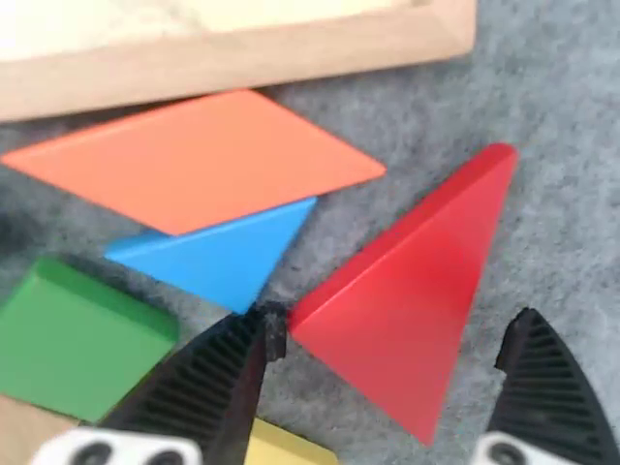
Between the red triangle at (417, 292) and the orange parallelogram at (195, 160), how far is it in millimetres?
63 millimeters.

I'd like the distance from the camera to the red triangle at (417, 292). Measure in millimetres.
112 millimeters.

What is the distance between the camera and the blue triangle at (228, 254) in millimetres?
101 millimeters.

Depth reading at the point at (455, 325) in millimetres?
120 millimeters.

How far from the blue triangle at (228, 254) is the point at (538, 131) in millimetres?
83 millimeters.

